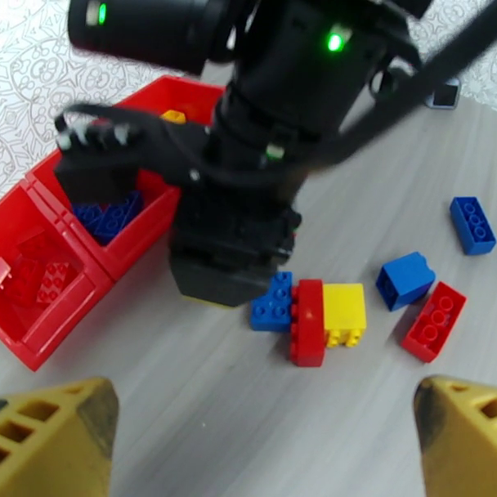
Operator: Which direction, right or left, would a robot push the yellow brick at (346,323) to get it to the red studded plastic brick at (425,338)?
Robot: Right.
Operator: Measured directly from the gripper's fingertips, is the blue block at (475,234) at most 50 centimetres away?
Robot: Yes.
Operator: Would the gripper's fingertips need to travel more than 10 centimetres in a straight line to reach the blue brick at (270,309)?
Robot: Yes.
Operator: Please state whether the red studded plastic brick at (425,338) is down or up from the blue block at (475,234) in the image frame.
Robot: Down.
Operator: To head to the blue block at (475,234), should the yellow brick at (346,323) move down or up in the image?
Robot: Up.
